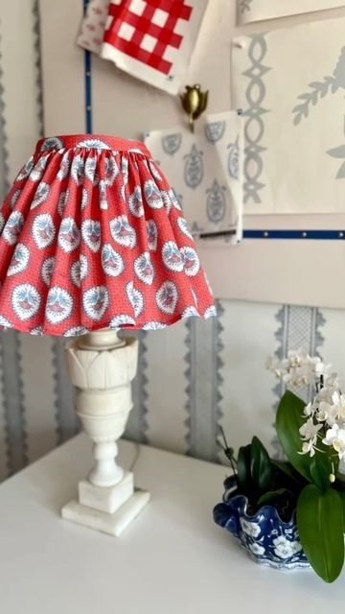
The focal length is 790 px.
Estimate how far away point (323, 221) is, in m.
1.22
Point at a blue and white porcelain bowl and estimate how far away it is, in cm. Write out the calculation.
Pixel: (261, 531)
Endpoints: (223, 501), (309, 567)
Apparent size = √((309 - 223)² + (567 - 501)²) = 108 px
True size ≈ 14.5 cm
Distance from the camera = focal length × true size / apparent size = 790 × 14.5 / 108 = 106.1 cm
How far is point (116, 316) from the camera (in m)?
0.99
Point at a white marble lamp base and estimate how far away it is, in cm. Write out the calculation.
Pixel: (103, 428)
Endpoints: (102, 330), (109, 533)
Apparent size = √((109 - 102)² + (533 - 330)²) = 203 px
True size ≈ 30.4 cm
Distance from the camera = focal length × true size / apparent size = 790 × 30.4 / 203 = 118.3 cm
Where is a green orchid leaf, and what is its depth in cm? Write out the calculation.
Pixel: (292, 433)
Endpoints: (286, 391), (306, 479)
Apparent size = √((306 - 286)² + (479 - 391)²) = 90 px
True size ≈ 12.6 cm
Distance from the camera = focal length × true size / apparent size = 790 × 12.6 / 90 = 110.6 cm
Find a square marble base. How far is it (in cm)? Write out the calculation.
Pixel: (107, 518)
Endpoints: (62, 517), (147, 504)
Apparent size = √((147 - 62)² + (517 - 504)²) = 86 px
True size ≈ 12.8 cm
Distance from the camera = focal length × true size / apparent size = 790 × 12.8 / 86 = 117.6 cm
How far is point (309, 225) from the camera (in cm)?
123.2
